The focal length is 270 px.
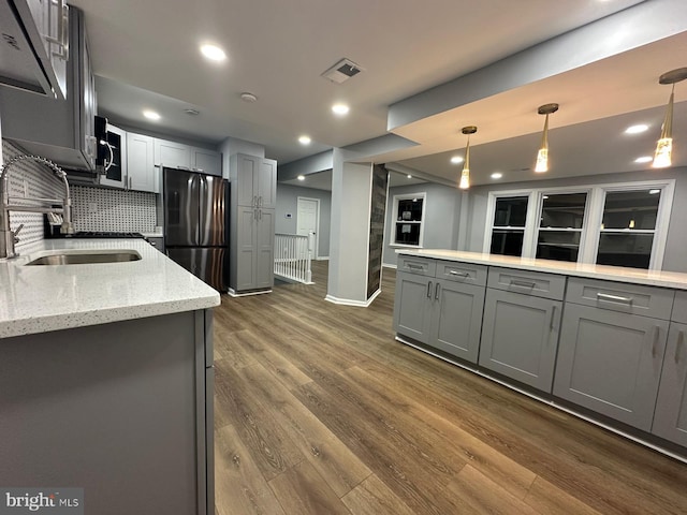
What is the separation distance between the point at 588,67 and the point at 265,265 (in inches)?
168

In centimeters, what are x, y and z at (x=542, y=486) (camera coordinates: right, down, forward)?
(96, 110, 130)

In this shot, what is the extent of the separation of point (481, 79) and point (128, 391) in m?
2.51

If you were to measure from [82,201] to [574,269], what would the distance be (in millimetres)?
5400

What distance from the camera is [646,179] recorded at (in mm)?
4520

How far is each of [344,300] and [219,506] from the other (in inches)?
123

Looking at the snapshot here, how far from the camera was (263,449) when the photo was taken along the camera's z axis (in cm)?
144

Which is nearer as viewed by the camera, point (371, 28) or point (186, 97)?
point (371, 28)

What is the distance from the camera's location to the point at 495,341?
2.13 metres

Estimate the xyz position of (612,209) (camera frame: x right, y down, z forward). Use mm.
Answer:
(4963, -882, 4984)

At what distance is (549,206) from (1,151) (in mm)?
7453

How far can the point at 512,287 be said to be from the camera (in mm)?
2043

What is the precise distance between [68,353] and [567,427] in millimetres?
2485

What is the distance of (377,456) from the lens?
1.42m

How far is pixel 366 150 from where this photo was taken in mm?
3689

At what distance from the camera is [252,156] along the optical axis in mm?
4289

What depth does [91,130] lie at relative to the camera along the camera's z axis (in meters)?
1.91

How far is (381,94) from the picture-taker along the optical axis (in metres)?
2.34

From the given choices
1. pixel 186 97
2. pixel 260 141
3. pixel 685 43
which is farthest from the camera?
pixel 260 141

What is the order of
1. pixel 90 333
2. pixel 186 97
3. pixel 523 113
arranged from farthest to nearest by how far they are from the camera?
pixel 186 97 > pixel 523 113 > pixel 90 333

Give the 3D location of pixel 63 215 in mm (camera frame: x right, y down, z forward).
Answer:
(-1314, -199, 1270)

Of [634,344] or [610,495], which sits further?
[634,344]

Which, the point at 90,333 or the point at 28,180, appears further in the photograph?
the point at 28,180
